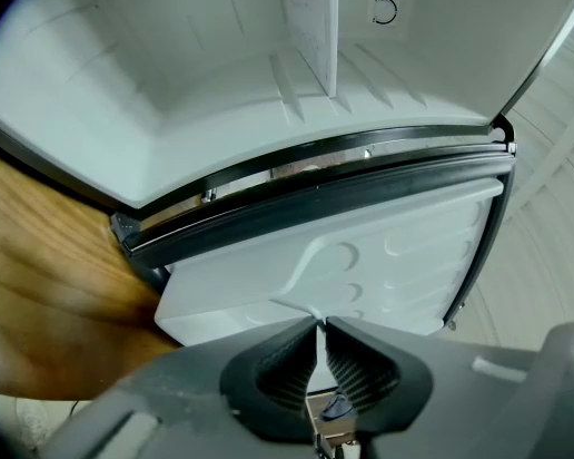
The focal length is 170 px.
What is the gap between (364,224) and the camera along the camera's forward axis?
11.8 centimetres

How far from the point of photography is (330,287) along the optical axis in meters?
0.18

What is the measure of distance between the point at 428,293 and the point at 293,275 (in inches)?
10.32

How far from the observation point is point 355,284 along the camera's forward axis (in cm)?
18.2

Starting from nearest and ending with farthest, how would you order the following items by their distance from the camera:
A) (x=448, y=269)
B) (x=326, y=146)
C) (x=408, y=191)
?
1. (x=408, y=191)
2. (x=326, y=146)
3. (x=448, y=269)

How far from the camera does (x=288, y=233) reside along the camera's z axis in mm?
131

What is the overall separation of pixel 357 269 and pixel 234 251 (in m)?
0.13

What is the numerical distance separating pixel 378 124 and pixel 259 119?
0.10 metres

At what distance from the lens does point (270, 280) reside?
0.346 feet

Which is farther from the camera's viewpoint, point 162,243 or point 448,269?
point 448,269

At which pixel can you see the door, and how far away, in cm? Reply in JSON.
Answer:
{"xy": [379, 254], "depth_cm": 15.9}

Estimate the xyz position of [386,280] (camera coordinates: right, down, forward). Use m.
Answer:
(0.123, 0.065, 0.182)

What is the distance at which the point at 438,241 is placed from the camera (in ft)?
0.50

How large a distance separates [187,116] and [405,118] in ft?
0.69

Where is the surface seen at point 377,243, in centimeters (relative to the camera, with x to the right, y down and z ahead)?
(8.9, 1.4, 15.0)

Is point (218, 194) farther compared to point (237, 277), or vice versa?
point (218, 194)

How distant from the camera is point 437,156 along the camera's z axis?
0.10m

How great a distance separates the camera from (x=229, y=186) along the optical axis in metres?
0.14
